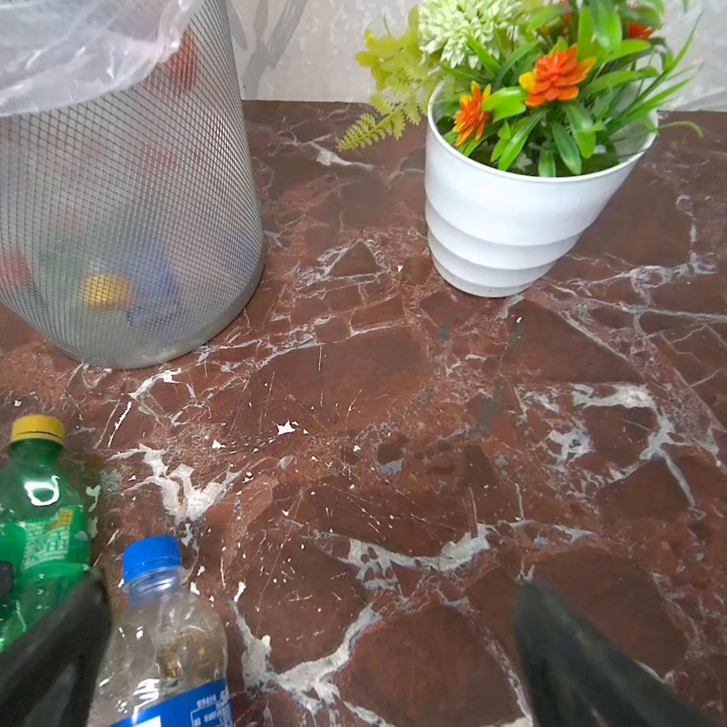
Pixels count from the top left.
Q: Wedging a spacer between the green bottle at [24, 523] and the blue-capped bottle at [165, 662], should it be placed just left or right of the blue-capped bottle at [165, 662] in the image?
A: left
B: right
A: A
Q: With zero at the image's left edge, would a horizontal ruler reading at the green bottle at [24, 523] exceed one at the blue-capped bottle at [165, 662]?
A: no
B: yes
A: A
